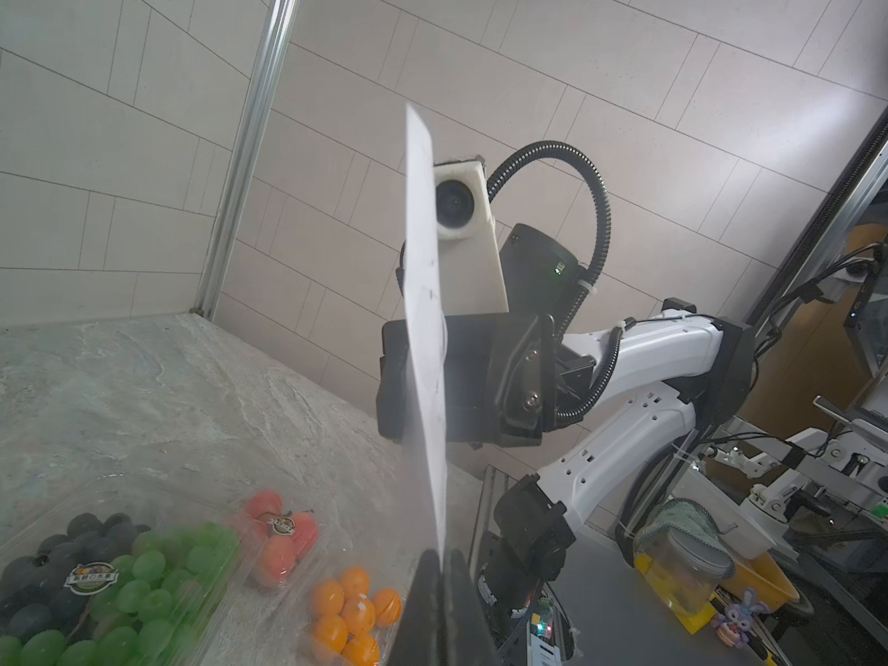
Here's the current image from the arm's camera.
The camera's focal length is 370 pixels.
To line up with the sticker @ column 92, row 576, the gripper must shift left.
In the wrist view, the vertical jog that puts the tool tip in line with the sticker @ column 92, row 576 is 135 millimetres down.
